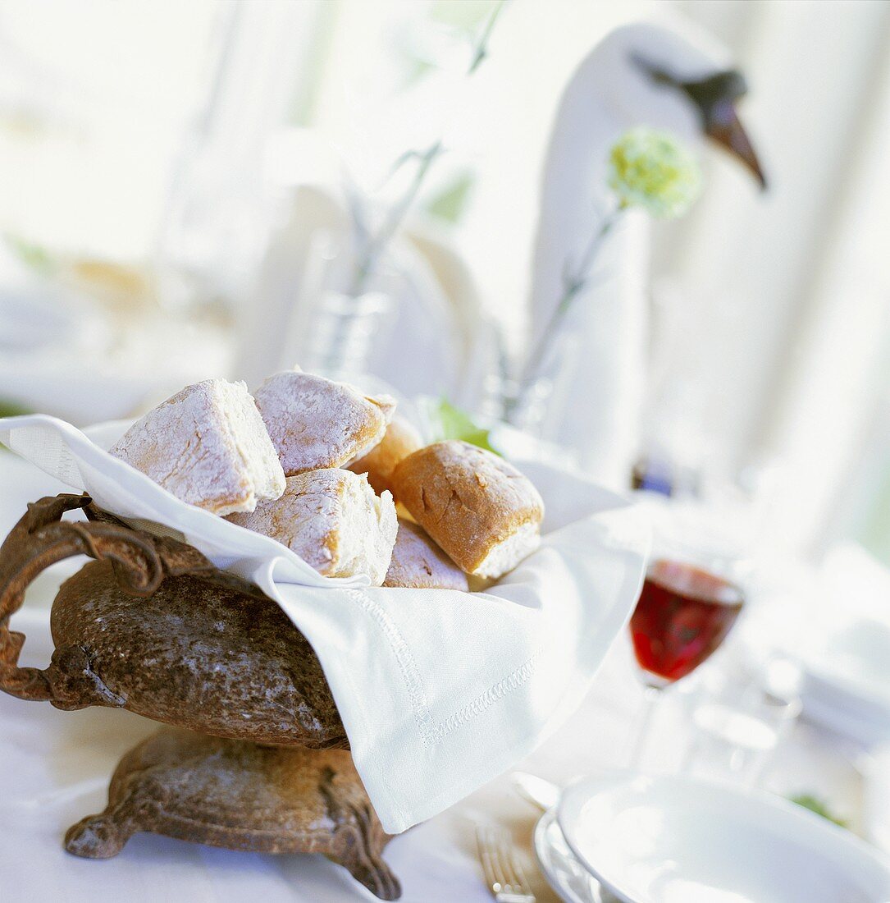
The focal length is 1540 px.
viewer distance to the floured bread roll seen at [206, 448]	73.2 centimetres
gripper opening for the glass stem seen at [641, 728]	1.0 centimetres
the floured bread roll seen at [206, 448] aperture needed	7.6 centimetres
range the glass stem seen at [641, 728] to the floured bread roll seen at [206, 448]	35.9 centimetres
